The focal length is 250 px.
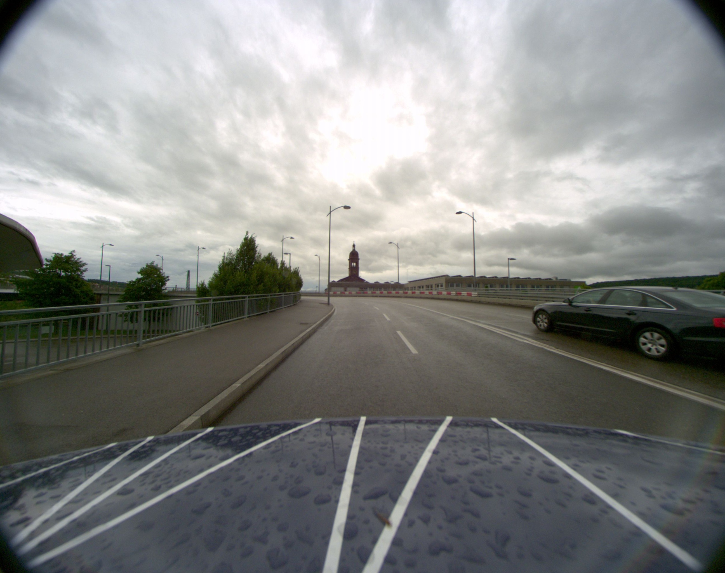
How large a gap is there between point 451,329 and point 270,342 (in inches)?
246

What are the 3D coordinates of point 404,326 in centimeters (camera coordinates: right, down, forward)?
(164, 153, 1042)

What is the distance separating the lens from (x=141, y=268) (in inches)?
1552

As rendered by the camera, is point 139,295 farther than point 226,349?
Yes

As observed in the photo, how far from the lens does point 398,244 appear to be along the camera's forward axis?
4036 cm

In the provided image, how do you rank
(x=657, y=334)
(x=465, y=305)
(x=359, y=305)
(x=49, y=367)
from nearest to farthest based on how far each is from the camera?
(x=49, y=367), (x=657, y=334), (x=465, y=305), (x=359, y=305)

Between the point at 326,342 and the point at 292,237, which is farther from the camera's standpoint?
the point at 292,237

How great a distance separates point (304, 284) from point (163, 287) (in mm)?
30148

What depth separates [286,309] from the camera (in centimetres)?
1657

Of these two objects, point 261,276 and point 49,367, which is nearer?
point 49,367

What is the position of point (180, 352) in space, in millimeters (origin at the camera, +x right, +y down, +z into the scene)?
(-4182, 1441, 5797)

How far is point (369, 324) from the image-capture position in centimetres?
1167

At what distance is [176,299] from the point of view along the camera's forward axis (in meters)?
42.3

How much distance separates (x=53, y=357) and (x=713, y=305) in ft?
35.4

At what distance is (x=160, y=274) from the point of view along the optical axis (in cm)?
4042

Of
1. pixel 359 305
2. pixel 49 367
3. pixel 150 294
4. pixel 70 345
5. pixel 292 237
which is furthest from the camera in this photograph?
pixel 150 294

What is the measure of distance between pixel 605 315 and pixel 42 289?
55.8 metres

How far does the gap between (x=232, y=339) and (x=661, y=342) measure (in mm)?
9689

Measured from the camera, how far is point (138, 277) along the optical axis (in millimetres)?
38848

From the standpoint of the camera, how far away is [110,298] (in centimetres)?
4217

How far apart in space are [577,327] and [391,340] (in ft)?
16.2

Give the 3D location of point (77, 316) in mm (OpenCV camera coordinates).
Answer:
(-4824, 462, 4290)

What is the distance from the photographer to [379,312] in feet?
54.6
